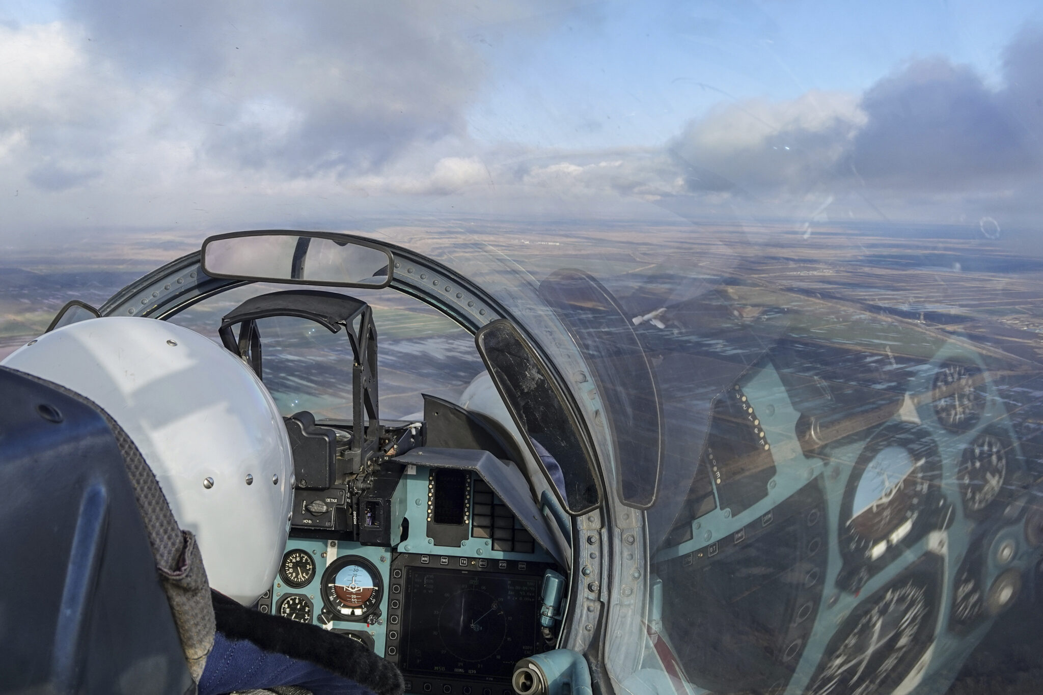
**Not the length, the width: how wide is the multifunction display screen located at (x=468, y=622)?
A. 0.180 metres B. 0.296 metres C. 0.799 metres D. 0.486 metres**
A.

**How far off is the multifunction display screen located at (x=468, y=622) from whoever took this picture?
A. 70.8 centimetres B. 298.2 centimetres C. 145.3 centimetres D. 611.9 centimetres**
C.

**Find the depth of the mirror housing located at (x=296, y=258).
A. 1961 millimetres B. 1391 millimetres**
B.

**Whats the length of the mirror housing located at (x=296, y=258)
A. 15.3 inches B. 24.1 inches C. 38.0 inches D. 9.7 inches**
D.

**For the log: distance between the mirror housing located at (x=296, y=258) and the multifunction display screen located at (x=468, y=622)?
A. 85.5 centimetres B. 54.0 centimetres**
B.

